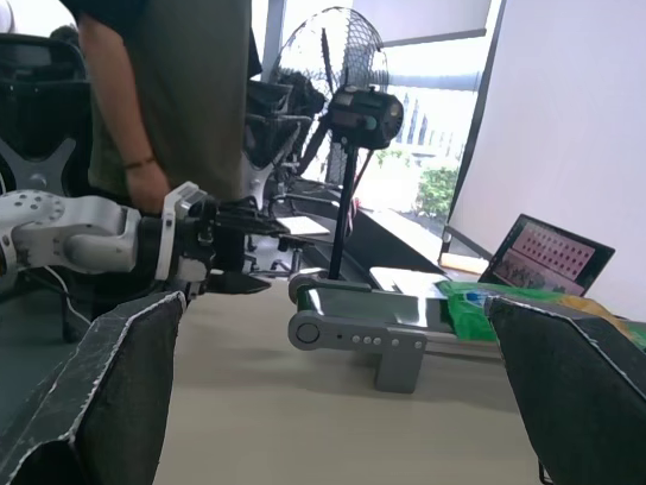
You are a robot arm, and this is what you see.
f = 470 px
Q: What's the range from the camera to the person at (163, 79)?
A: 91.0 cm
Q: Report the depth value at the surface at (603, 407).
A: 6.9 cm
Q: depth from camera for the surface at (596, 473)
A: 7.0 cm
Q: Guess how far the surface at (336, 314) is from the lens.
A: 46.7 cm
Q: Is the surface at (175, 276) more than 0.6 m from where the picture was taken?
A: nope
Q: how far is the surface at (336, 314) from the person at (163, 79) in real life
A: 67.5 cm
